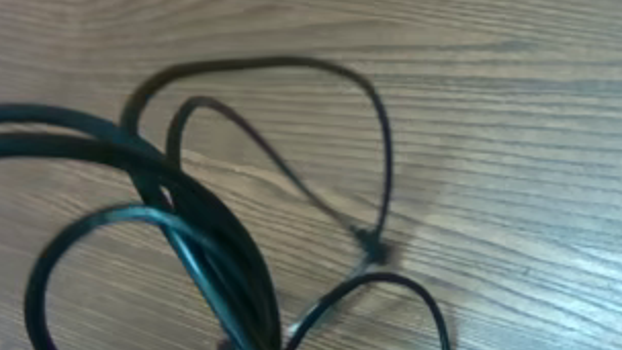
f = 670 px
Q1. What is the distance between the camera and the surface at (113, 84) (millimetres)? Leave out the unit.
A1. 537

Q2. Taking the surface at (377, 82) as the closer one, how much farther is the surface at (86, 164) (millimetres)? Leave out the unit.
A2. 84

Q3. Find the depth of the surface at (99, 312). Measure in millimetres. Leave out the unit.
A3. 488

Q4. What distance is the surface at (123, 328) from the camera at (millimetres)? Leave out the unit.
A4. 477

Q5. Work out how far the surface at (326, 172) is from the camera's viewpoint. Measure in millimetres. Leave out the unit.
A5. 442

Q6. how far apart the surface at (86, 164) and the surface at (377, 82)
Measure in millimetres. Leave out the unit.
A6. 228

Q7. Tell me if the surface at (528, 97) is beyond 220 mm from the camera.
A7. Yep

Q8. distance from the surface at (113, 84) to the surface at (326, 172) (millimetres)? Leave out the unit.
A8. 194

